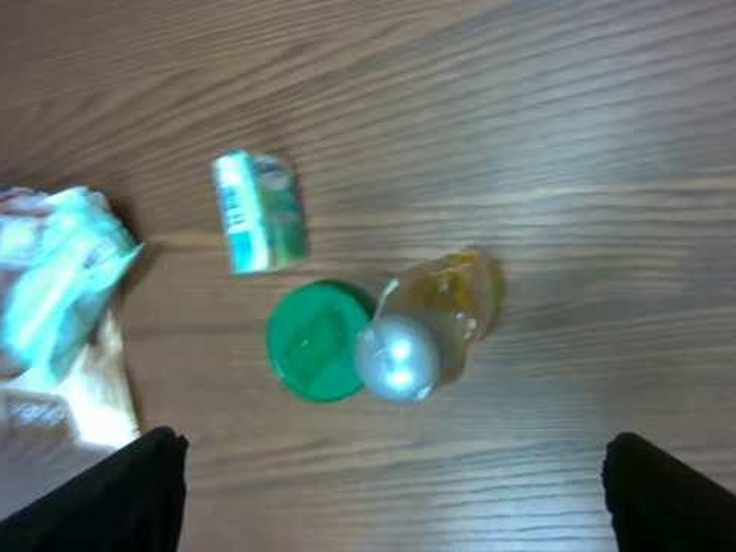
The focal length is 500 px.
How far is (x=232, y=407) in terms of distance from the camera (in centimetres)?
39.7

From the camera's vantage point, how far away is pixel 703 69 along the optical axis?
0.266m

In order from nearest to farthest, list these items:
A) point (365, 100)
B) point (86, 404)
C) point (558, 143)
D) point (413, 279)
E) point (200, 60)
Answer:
1. point (413, 279)
2. point (558, 143)
3. point (365, 100)
4. point (200, 60)
5. point (86, 404)

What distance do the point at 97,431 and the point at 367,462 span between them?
0.222 meters

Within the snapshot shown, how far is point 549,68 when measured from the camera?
0.295 m

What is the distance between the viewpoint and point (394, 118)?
0.331 metres

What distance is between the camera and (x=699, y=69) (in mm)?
266

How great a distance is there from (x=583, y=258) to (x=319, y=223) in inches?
7.04

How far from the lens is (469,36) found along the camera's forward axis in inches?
12.18

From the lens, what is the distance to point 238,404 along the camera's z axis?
394 millimetres

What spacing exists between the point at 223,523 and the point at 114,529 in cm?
37.8

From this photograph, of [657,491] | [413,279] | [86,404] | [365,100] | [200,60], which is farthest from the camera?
[86,404]

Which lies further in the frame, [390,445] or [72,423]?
[72,423]

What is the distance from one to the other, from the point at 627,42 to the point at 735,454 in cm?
25.3

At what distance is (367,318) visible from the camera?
260 mm

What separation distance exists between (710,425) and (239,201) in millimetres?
317

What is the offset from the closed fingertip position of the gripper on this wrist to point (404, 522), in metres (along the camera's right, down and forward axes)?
(0.019, 0.142, 0.261)

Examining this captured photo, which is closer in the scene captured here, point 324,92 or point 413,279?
point 413,279

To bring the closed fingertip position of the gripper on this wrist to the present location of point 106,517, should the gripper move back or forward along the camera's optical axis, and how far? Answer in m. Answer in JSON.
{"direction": "back", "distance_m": 0.020}

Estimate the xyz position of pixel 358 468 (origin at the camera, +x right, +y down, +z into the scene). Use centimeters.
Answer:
(-0.7, 14.0, 36.4)

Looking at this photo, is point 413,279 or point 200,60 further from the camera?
point 200,60

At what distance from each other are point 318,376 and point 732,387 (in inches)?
9.50

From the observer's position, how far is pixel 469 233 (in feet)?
1.052

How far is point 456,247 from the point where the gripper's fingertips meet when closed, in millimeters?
241

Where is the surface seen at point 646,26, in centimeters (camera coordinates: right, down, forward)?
(16.2, -14.5, 27.4)

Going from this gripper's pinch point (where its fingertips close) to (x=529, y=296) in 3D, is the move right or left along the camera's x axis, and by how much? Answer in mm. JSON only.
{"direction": "right", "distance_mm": 96}

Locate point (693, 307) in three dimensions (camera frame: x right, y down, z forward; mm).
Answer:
(193, 19, 278)
